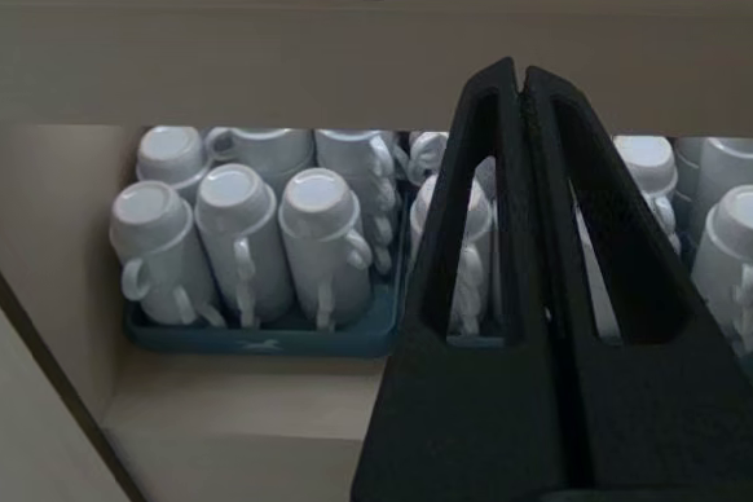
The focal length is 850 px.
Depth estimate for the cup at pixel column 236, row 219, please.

29.7 inches

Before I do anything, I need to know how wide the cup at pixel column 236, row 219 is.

2.7 inches

